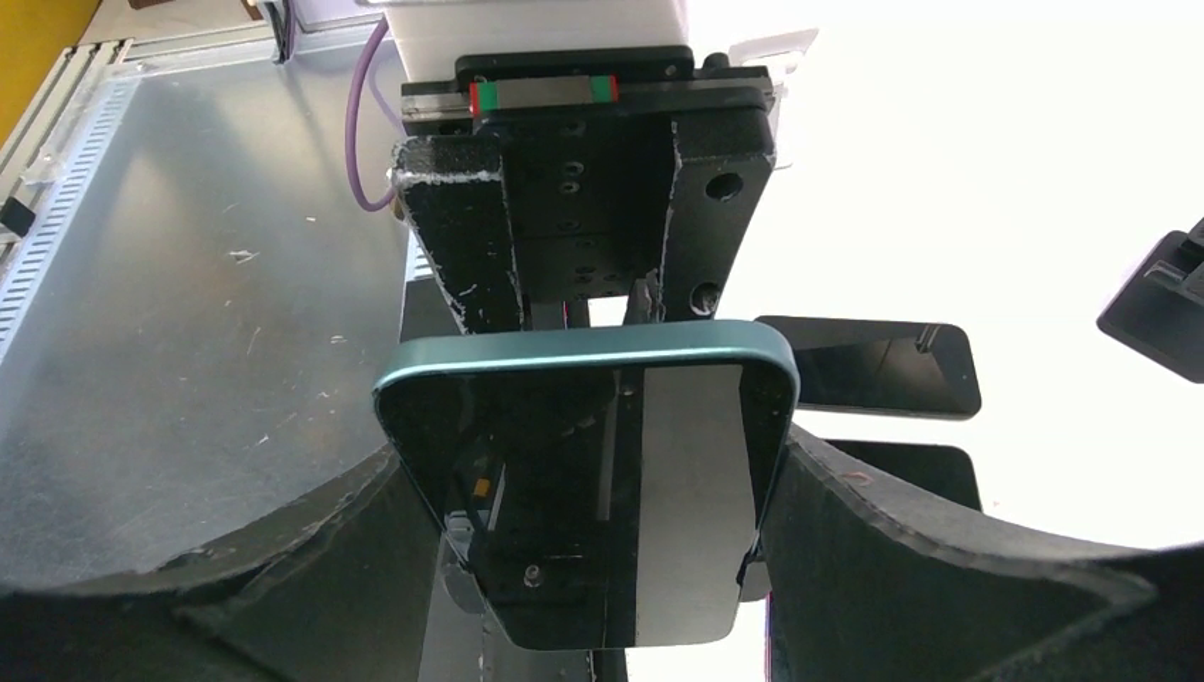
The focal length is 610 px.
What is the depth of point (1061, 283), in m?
0.446
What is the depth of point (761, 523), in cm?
13.3
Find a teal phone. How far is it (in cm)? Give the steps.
Location: (587, 439)
Endpoints: (425, 499), (774, 477)
Size in the image = √((774 − 425)² + (499 − 477)²) = 350 px
Real size ≈ 7.2 cm
Depth = focal length × real size ÷ size in the image = 610 × 7.2 ÷ 350 = 12.5 cm
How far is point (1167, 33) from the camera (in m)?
0.580
